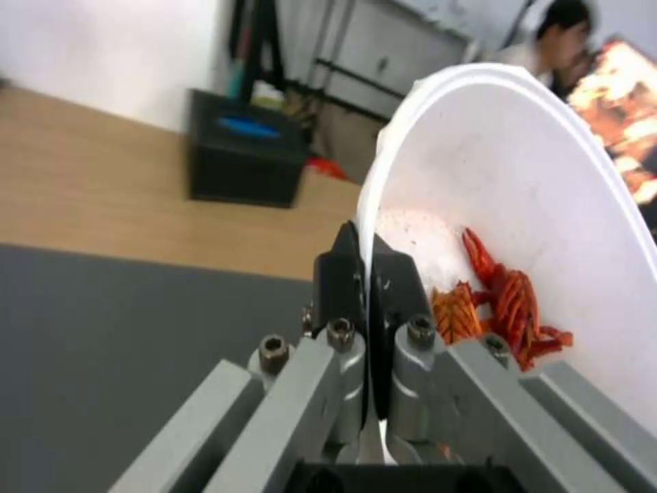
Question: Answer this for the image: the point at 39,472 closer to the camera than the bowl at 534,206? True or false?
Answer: False

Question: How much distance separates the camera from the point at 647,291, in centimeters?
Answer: Roughly 18.7 centimeters

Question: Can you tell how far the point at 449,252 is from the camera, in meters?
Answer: Roughly 0.228 meters

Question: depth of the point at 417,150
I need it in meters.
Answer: Roughly 0.192 meters

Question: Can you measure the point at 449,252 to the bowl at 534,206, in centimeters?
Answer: Roughly 5.8 centimeters

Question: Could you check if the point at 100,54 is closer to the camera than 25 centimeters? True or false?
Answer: False

